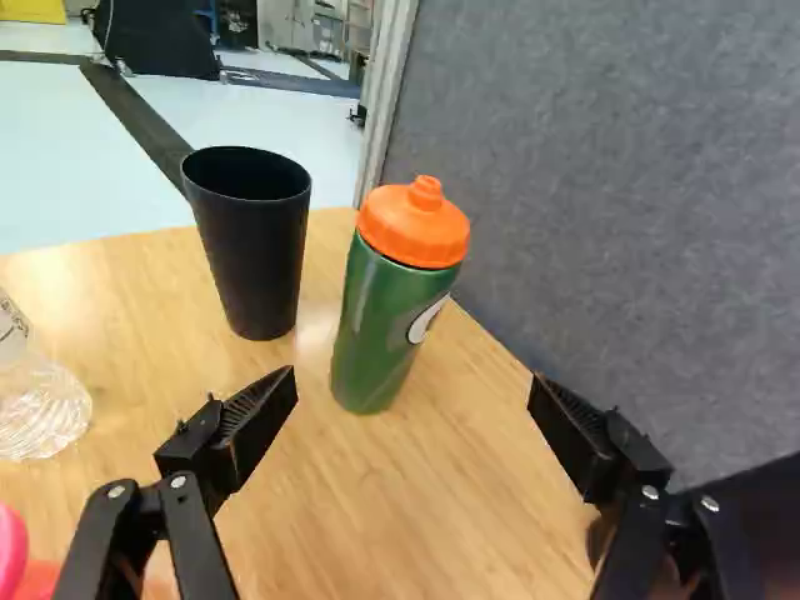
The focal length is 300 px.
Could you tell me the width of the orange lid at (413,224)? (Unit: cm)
5.0cm
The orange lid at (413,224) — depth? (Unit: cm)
16.5cm
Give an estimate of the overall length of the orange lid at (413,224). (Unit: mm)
71mm
